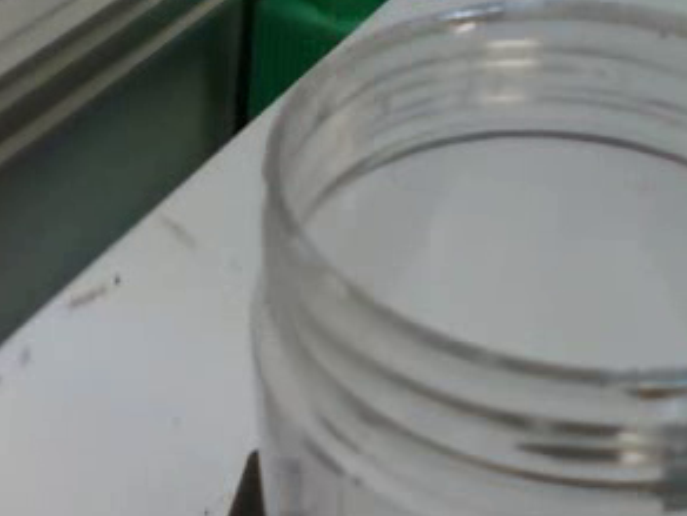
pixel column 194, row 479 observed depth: 453mm.
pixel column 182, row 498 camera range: 446mm.
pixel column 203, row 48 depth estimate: 1023mm.
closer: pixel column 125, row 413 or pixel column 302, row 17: Pixel column 125, row 413.
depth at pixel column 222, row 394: 485mm.
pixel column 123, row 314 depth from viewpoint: 515mm.
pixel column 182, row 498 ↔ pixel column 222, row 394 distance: 50mm.
